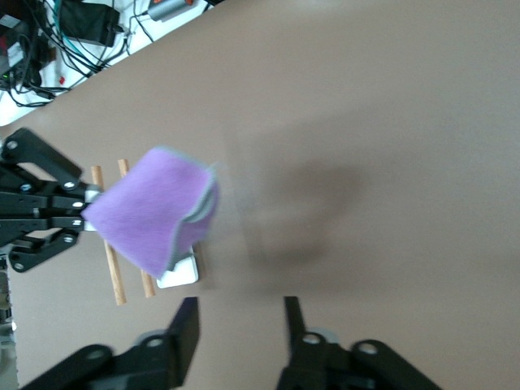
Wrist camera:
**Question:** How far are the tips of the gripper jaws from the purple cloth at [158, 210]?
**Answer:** 109 mm

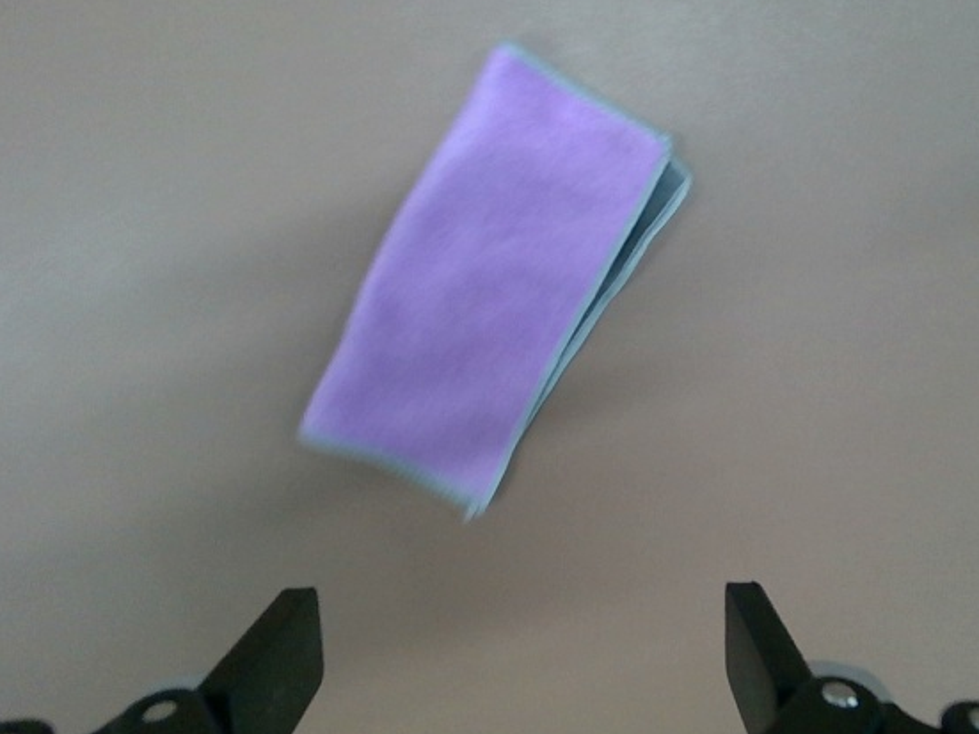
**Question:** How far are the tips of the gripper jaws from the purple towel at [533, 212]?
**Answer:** 246 mm

